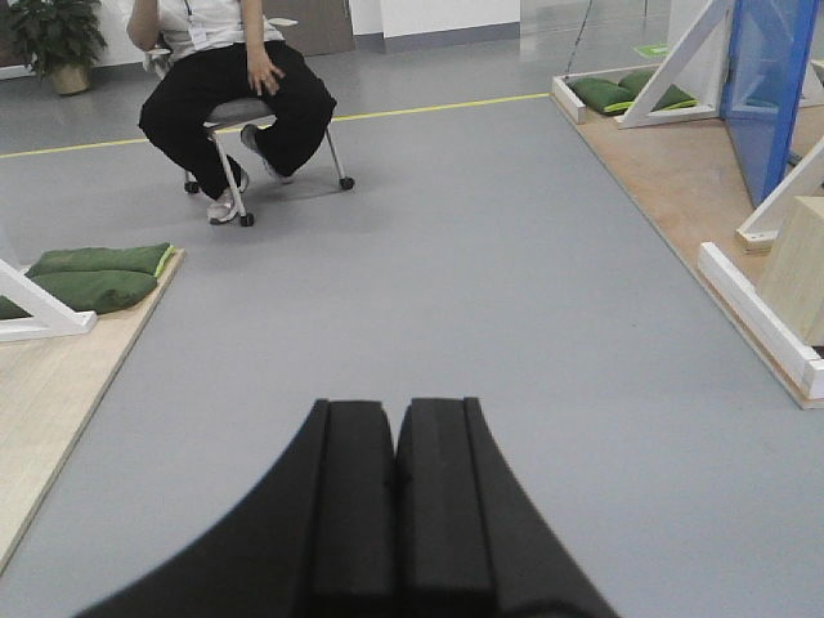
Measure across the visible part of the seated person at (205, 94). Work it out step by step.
Actual size ≈ 57.7 cm
Edge pixels: (147, 138), (283, 36)
Size in the image = sqrt((283 - 147)^2 + (138 - 36)^2) = 170 px
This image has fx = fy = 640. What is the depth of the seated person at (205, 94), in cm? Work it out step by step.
Distance = focal length * actual size / size in the image = 640 * 57.7 / 170 = 217.2 cm
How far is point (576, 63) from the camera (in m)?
3.75
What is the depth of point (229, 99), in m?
2.17
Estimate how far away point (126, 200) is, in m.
2.71
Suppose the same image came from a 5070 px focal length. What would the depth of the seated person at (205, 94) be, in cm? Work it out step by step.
Distance = focal length * actual size / size in the image = 5070 * 57.7 / 170 = 1720.8 cm
